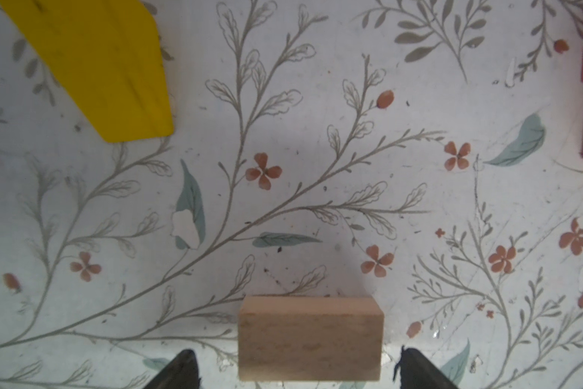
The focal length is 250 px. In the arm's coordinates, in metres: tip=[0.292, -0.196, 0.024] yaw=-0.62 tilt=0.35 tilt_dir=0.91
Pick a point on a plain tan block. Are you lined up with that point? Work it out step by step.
Plain tan block: at (310, 337)
Where the gripper would land: (299, 350)
Offset right in the image ≈ 0.004 m
Offset up in the image ≈ 0.004 m
Image right, in the arm's axes = (cos(yaw), sin(yaw)) = (cos(-0.62), sin(-0.62)) = (0.814, -0.581)
Image up, in the arm's axes = (-sin(yaw), cos(yaw)) = (0.581, 0.814)
Move = offset right × image right + offset up × image up = 0.004 × (0.814, -0.581) + 0.004 × (0.581, 0.814) = (0.006, 0.001) m
Target = tip + move = (0.292, -0.196) + (0.006, 0.001) = (0.298, -0.195) m
Distance to move = √(0.006² + 0.001²) = 0.006 m
Lined up (within 0.02 m)? 0.006 < 0.02, so yes
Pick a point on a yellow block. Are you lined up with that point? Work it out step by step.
Yellow block: at (100, 63)
Where the gripper would land: (299, 350)
Offset right in the image ≈ -0.064 m
Offset up in the image ≈ 0.100 m
Image right, in the arm's axes = (cos(yaw), sin(yaw)) = (cos(-0.62), sin(-0.62)) = (0.814, -0.581)
Image up, in the arm's axes = (-sin(yaw), cos(yaw)) = (0.581, 0.814)
Move = offset right × image right + offset up × image up = -0.064 × (0.814, -0.581) + 0.100 × (0.581, 0.814) = (0.006, 0.119) m
Target = tip + move = (0.292, -0.196) + (0.006, 0.119) = (0.298, -0.077) m
Distance to move = √(0.006² + 0.119²) = 0.119 m
Lined up (within 0.02 m)? 0.119 ≥ 0.02, so no
